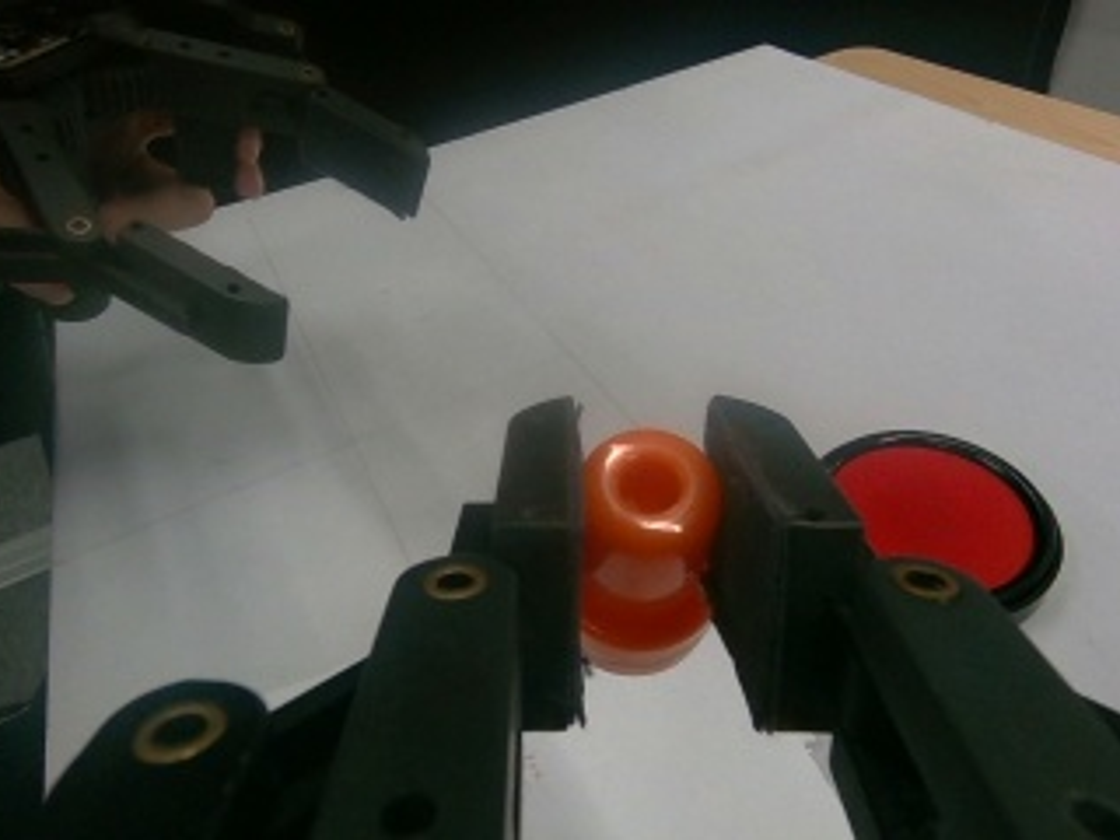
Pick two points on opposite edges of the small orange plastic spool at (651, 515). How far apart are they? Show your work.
Physical size: about 3.1 cm
Opposite edges: (647, 670), (654, 432)
Size in pixels = sqrt((654 - 647)^2 + (670 - 432)^2) = 238 px
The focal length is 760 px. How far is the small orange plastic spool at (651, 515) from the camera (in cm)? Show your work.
Distance from the camera = focal length * physical size / size in pixels = 760 * 3.1 / 238 = 9.9 cm
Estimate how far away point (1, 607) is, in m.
1.13
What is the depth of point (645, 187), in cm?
41.6
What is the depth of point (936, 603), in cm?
6.6
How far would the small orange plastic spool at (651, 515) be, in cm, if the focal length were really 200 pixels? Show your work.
Distance from the camera = focal length * physical size / size in pixels = 200 * 3.1 / 238 = 2.6 cm
